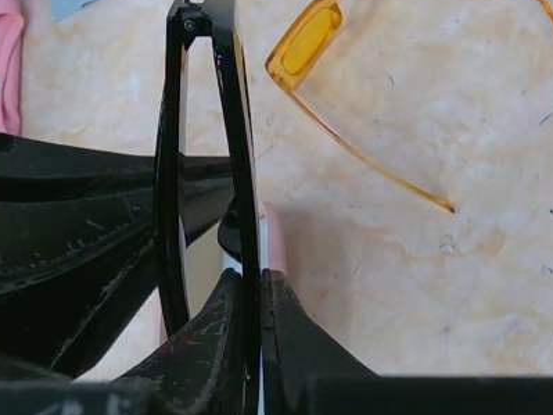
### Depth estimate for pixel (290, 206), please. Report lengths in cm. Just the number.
38.5

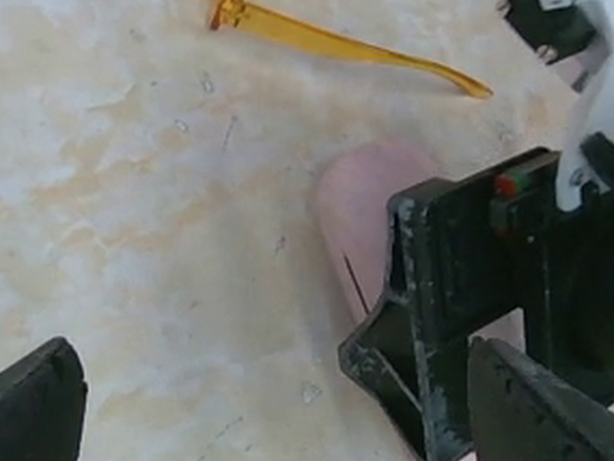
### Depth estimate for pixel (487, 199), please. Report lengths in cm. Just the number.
26.1

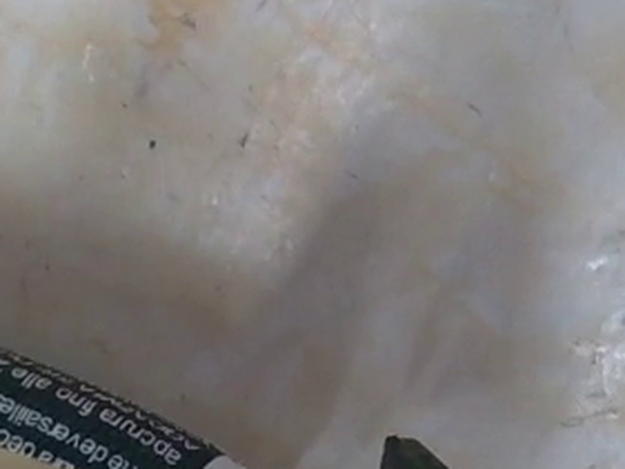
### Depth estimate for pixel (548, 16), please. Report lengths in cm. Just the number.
14.1

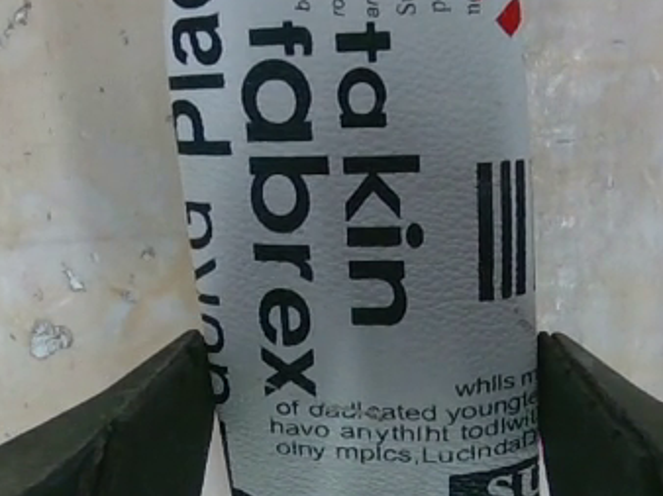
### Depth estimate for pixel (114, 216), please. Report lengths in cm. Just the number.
15.9

